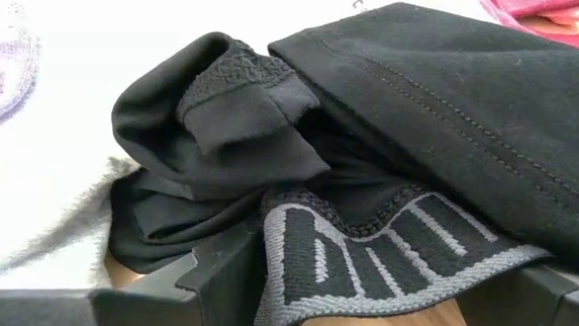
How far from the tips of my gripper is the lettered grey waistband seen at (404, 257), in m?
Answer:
0.037
